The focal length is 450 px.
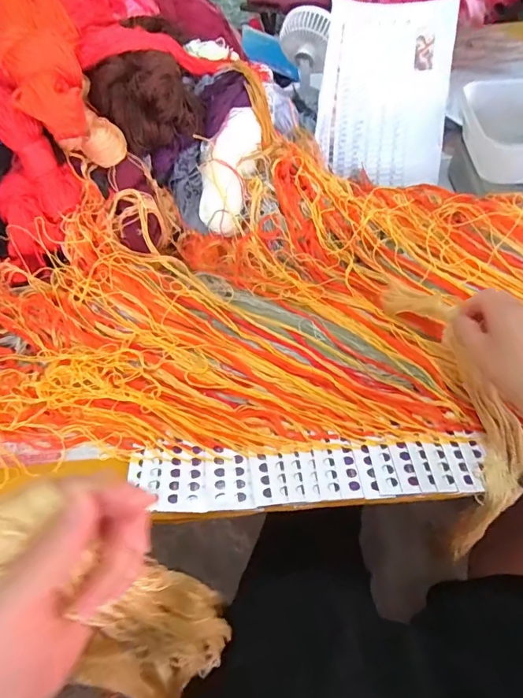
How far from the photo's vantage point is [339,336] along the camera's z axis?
1.763 ft

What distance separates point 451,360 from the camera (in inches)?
19.99

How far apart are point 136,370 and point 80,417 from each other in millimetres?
82

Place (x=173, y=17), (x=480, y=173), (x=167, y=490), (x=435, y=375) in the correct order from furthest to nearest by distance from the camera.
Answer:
(x=173, y=17), (x=480, y=173), (x=435, y=375), (x=167, y=490)

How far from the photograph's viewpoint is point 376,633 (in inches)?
18.00

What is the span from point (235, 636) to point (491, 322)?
16.30 inches

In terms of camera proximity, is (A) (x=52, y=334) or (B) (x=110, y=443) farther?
(A) (x=52, y=334)

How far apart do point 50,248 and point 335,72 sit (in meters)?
0.470

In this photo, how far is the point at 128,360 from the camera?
0.530 m

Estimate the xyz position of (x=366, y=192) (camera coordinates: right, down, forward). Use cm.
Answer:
(14.8, -22.0, 62.8)

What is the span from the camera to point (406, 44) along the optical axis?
639mm

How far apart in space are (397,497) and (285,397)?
0.504 ft

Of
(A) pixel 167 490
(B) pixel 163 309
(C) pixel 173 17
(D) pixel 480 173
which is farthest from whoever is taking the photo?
(C) pixel 173 17

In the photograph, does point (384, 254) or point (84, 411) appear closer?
point (84, 411)

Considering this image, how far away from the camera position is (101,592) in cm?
23.1

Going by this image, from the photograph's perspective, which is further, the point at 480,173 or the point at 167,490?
the point at 480,173

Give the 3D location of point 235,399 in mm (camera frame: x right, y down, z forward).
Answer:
(-29, 57, 504)

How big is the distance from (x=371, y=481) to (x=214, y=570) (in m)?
0.729

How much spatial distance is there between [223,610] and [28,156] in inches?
22.77

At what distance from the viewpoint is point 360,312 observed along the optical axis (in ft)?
1.837

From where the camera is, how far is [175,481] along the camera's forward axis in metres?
0.463

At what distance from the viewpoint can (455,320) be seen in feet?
1.527

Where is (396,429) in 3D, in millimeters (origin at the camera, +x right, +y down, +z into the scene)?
(144, 86, 475)
